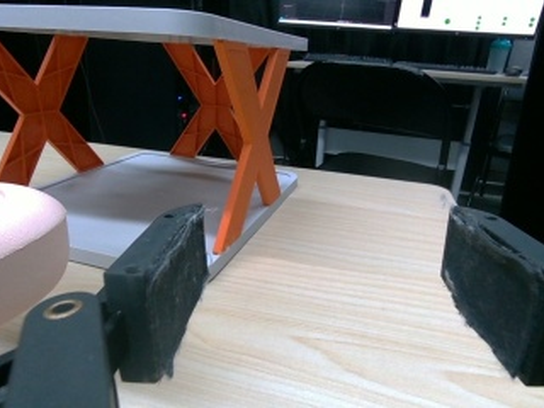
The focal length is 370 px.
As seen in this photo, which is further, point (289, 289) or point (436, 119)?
point (436, 119)

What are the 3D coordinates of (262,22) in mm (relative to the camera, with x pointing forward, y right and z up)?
(1907, -46, 936)

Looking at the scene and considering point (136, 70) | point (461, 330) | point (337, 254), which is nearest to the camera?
point (461, 330)

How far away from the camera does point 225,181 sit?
0.45 m

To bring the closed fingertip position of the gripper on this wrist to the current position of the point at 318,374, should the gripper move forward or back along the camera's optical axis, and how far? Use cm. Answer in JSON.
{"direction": "forward", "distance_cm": 8.3}

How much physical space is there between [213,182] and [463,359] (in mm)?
316

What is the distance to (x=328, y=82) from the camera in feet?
3.24

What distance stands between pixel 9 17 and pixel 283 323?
24.8 cm

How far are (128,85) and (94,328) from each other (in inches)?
72.61

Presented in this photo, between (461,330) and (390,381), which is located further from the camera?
(461,330)

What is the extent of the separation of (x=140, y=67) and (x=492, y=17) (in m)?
1.57

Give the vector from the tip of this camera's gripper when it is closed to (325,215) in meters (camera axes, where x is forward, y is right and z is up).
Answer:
(0.277, 0.042, -0.005)

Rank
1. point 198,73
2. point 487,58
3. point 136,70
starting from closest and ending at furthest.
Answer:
1. point 198,73
2. point 136,70
3. point 487,58

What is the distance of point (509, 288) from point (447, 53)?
2256mm

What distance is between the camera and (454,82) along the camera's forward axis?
5.172 feet

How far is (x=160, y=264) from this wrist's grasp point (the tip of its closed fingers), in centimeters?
5.4

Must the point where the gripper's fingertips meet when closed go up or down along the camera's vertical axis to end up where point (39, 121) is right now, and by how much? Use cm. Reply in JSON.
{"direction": "up", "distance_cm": 8.9}

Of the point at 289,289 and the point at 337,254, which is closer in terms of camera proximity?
the point at 289,289

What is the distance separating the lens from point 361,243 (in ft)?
1.09

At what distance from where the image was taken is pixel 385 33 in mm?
1835

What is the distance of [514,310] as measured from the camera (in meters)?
0.07

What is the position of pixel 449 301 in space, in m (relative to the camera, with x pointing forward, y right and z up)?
(0.256, 0.127, -0.070)

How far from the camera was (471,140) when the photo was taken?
2.02 meters

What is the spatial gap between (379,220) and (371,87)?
2.191 feet

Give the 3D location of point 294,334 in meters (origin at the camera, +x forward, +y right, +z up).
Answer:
(0.222, 0.014, -0.078)

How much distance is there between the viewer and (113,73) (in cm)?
168.5

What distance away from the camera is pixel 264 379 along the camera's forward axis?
0.19 metres
